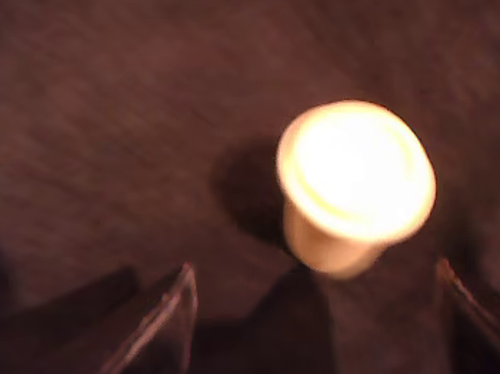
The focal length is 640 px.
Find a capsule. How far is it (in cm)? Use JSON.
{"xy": [355, 183], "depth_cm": 15.4}
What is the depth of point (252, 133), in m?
0.203
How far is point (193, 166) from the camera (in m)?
0.193
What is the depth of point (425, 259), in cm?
18.1
